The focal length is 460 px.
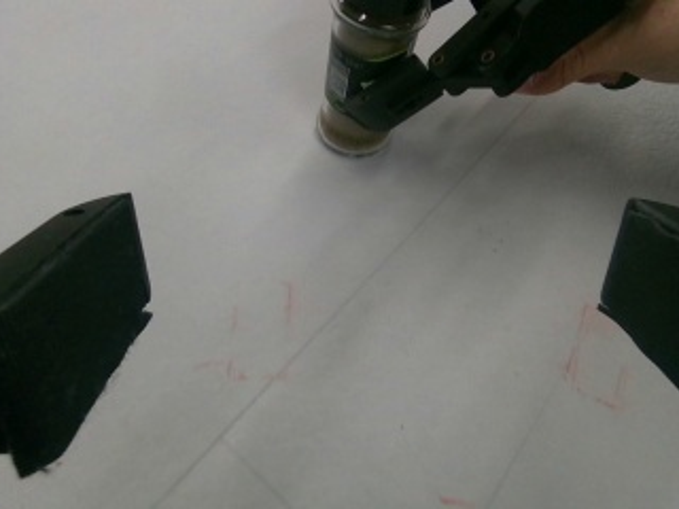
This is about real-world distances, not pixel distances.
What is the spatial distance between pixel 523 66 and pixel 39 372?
17.9cm

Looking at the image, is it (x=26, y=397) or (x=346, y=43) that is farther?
(x=346, y=43)

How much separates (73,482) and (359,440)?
101 mm

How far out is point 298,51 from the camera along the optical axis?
0.923 feet

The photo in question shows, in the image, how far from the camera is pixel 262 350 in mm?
188

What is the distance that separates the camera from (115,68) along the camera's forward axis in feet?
0.84

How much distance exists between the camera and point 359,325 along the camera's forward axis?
199mm

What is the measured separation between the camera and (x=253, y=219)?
0.22m

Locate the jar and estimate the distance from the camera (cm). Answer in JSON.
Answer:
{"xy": [366, 73], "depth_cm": 19.7}

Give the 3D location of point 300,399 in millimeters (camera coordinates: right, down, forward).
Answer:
(-15, 57, 181)

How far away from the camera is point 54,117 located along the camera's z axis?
0.23m

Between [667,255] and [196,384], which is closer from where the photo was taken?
[667,255]

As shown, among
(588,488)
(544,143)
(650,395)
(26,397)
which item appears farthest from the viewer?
(544,143)

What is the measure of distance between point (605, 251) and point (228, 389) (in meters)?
0.20

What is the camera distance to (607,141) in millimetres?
274

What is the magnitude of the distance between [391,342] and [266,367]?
0.175 feet

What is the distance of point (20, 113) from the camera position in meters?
0.23

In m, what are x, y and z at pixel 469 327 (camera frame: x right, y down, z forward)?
(0.058, 0.033, 0.204)
